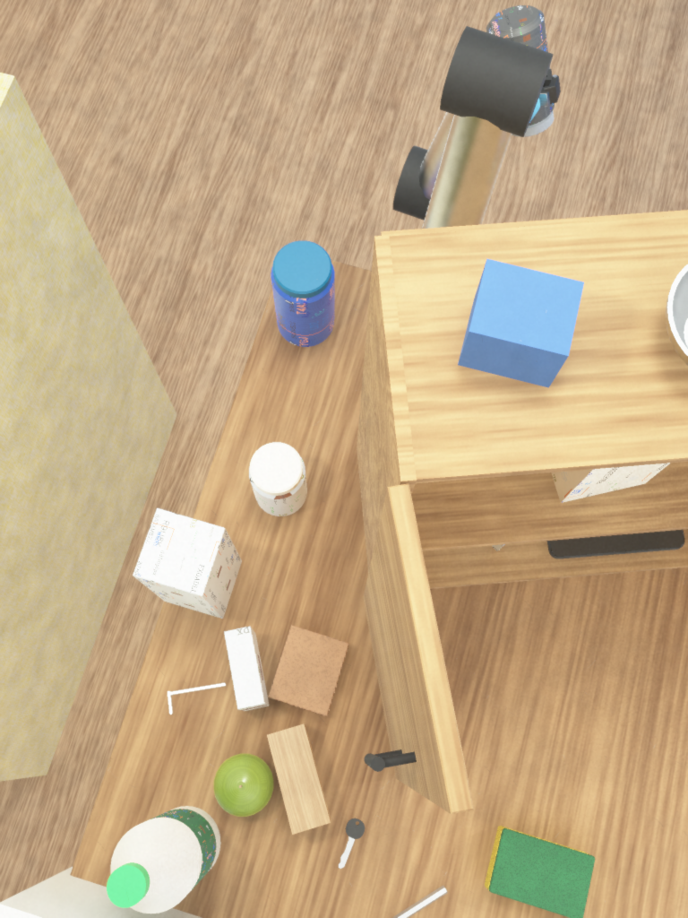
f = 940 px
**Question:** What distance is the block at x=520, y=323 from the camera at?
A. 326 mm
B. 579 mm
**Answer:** B

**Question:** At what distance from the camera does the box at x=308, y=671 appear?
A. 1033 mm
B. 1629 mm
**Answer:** A

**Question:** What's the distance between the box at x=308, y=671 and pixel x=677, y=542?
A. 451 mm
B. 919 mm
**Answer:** A

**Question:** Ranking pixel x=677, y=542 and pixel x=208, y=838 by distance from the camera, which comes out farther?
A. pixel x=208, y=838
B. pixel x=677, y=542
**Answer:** B

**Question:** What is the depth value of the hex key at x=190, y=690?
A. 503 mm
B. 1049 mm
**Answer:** B

